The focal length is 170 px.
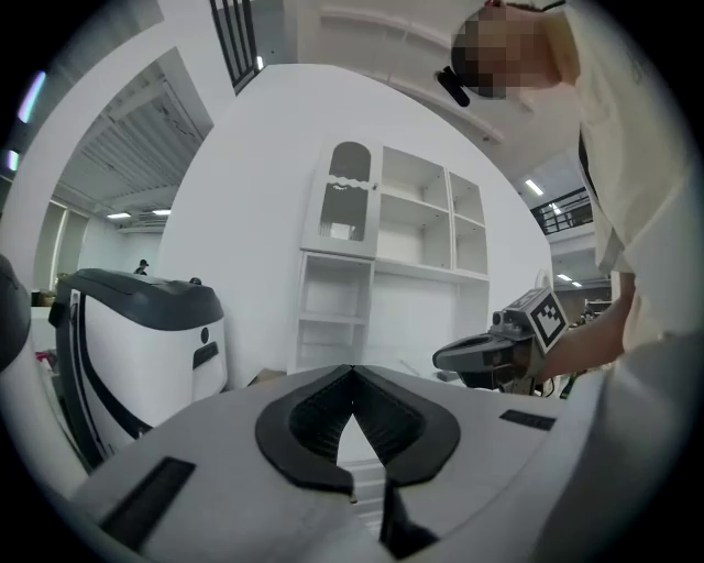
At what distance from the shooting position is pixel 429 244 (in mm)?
928

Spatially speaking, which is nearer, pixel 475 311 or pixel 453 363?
pixel 453 363

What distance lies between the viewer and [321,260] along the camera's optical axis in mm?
681

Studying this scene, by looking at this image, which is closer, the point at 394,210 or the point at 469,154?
the point at 394,210

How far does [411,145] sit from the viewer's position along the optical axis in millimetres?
1057

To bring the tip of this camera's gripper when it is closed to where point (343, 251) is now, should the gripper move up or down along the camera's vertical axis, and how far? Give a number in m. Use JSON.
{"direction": "up", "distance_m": 0.174}

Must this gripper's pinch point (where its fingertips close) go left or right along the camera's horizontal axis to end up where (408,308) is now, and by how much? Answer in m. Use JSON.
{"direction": "right", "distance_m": 0.326}

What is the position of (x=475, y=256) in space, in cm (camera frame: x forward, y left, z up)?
(88.0, -76.5, 15.8)

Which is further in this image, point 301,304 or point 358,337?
point 358,337

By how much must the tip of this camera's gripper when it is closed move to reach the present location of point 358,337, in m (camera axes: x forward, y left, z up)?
(0.627, -0.020, -0.198)

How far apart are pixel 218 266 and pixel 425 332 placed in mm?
1266

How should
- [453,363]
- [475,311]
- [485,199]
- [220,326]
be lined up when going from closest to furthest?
[453,363] → [220,326] → [475,311] → [485,199]

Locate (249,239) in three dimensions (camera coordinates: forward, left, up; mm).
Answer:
(812, 565, 238)

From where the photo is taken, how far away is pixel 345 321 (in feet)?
2.074

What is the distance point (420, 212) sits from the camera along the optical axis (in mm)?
821

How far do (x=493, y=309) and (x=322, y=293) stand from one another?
51.71 inches

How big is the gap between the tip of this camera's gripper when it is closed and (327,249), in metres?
0.553

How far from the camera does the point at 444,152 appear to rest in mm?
1126

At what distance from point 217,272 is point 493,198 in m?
2.268

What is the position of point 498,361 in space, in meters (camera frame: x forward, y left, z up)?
(0.152, -0.180, -0.097)

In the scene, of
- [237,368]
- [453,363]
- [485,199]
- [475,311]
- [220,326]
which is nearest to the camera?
[453,363]

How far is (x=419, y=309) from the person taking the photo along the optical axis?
3.127 feet

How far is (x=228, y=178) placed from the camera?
814 millimetres

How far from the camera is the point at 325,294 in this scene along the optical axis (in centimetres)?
86.7

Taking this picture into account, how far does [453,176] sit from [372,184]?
1.948 ft

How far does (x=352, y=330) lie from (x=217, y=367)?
2.133 ft

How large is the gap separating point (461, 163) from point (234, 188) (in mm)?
1823
